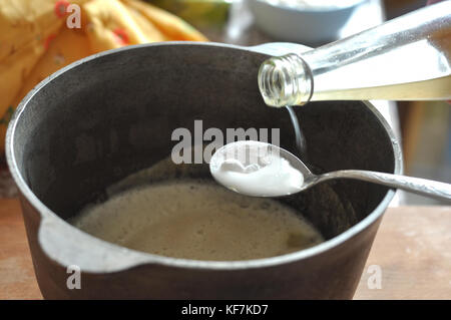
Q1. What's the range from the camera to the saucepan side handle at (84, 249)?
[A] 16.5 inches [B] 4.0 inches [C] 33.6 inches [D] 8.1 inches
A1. [A] 16.5 inches

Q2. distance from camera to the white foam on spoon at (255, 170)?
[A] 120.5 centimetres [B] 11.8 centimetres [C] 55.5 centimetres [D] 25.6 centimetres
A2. [C] 55.5 centimetres

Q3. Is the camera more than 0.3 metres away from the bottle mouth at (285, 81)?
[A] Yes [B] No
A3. [A] Yes

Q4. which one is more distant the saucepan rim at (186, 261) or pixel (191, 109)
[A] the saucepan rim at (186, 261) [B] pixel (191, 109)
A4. [B] pixel (191, 109)

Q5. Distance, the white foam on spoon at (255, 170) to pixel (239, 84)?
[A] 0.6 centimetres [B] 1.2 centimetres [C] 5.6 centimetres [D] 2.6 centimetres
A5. [C] 5.6 centimetres

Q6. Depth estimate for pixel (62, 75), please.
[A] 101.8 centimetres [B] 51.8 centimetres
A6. [B] 51.8 centimetres

